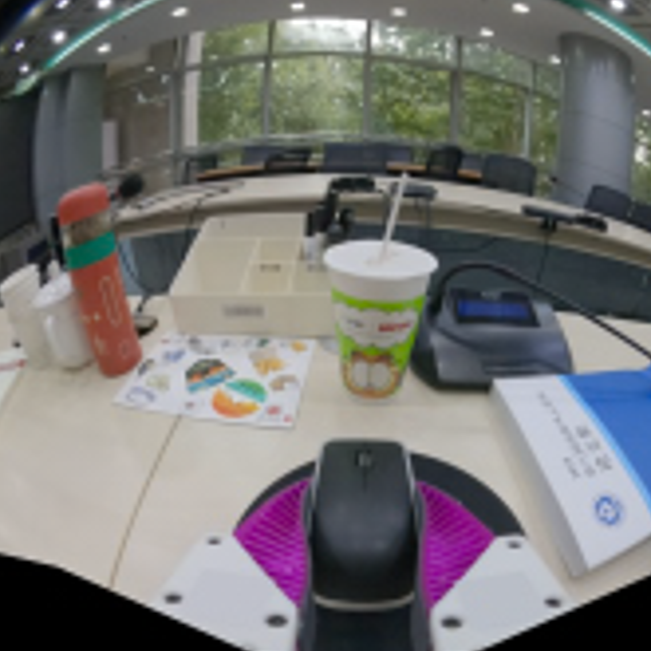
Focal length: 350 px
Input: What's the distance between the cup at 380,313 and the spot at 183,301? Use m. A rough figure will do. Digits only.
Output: 0.27
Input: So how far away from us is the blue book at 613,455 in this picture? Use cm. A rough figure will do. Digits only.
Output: 20
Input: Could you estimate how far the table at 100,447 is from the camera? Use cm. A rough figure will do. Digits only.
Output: 27
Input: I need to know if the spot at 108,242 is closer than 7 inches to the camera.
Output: No
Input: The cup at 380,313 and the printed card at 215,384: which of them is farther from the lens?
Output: printed card
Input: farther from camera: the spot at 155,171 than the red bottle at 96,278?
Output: Yes
